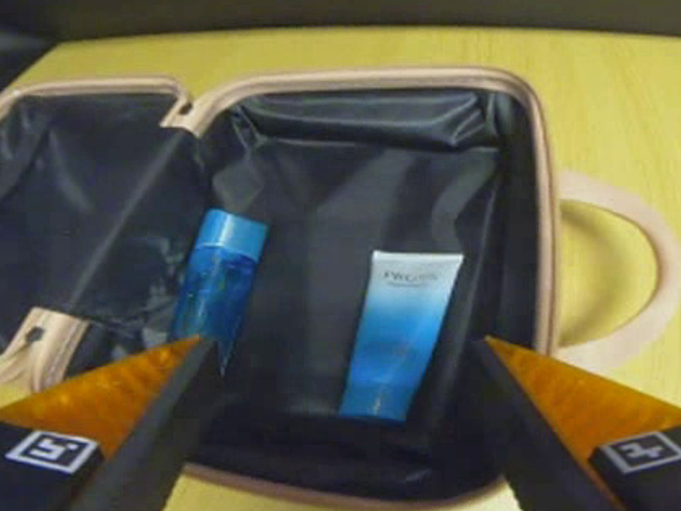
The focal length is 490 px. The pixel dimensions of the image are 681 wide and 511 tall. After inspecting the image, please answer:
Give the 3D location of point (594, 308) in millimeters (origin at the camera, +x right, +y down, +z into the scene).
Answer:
(145, 39, 252)

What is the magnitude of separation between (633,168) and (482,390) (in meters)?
0.26

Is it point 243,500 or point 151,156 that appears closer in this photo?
point 243,500

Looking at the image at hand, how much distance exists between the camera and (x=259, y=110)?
331 mm

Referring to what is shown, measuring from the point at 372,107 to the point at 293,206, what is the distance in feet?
0.31

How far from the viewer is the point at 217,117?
1.042 ft

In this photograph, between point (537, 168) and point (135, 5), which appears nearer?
point (537, 168)

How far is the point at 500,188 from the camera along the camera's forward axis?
11.74 inches

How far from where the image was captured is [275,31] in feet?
1.48

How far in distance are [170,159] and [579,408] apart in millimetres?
269

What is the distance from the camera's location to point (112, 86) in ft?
1.11

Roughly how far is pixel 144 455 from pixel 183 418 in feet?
0.10

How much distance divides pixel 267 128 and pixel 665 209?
0.959ft

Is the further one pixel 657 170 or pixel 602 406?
pixel 657 170

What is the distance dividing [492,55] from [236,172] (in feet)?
0.83

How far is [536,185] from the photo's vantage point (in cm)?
23.3

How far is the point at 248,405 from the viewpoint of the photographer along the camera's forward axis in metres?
0.26

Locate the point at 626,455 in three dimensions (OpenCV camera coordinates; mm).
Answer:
(53, 45, 71)

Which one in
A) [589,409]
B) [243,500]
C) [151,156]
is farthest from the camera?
[151,156]

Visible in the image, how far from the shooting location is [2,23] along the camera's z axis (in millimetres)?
422

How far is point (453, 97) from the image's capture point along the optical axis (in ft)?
0.99

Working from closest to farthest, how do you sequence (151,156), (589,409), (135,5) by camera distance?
1. (589,409)
2. (151,156)
3. (135,5)

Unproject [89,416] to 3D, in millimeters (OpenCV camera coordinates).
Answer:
(-56, 45, 95)
